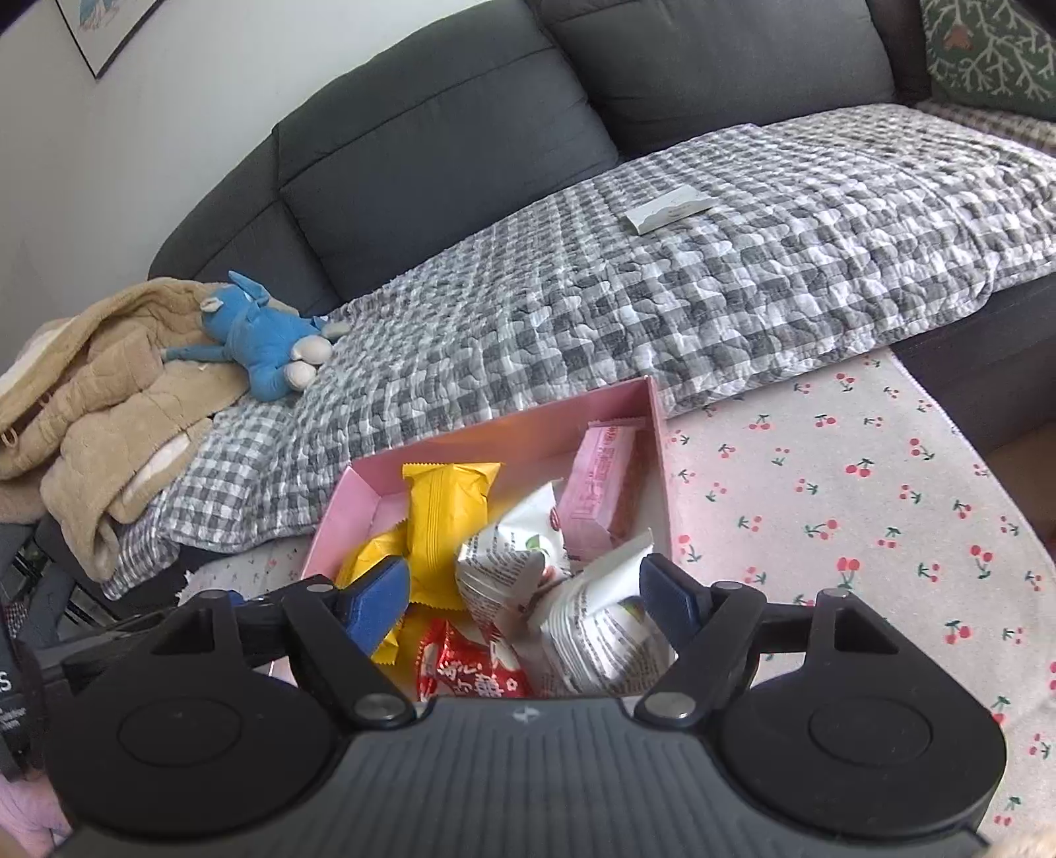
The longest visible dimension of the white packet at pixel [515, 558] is 0.06m.
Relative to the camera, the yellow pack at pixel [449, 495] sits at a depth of 0.30m.
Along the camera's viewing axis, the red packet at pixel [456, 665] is 0.23m out.
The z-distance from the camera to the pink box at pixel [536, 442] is 0.35m.
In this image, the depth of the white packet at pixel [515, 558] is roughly 0.23m.
